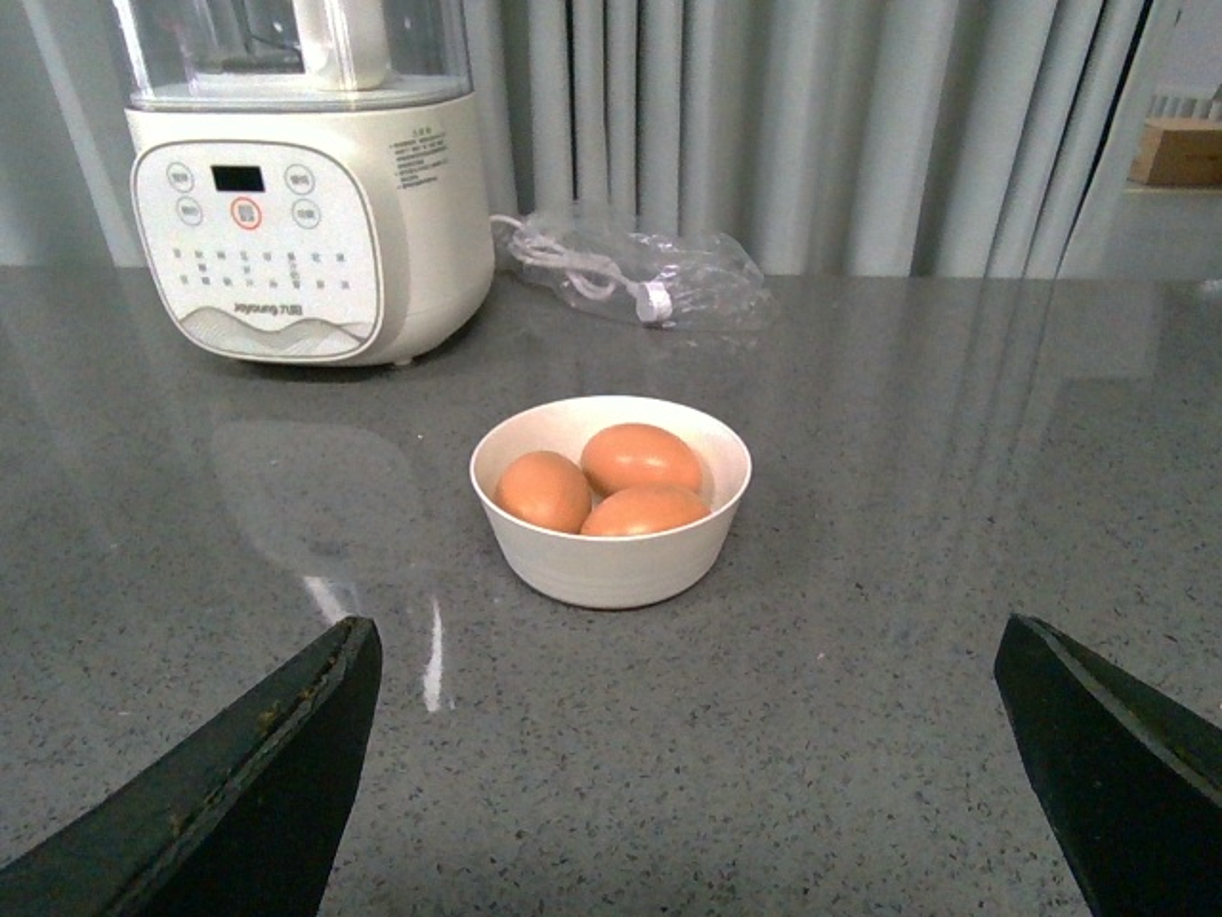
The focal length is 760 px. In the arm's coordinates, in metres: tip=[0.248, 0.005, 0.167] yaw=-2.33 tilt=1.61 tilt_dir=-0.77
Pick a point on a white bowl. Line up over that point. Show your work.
White bowl: at (583, 572)
Spot straight below the gripper: below the image
Gap right in the image: about -0.022 m
Gap up in the image: about 0.161 m
Image right, in the arm's axes = (cos(yaw), sin(yaw)) = (cos(-2.33), sin(-2.33)) = (-0.688, -0.725)
Image up, in the arm's axes = (-sin(yaw), cos(yaw)) = (0.725, -0.688)
Move = gap right * image right + gap up * image up = -0.022 * (-0.688, -0.725) + 0.161 * (0.725, -0.688) = (0.132, -0.095) m
Target = tip + move = (0.248, 0.005) + (0.132, -0.095) = (0.380, -0.090) m
Distance to move = sqrt(0.132^2 + (-0.095)^2) = 0.163 m
Lined up already (within 0.02 m)? 0.163 >= 0.02, so no
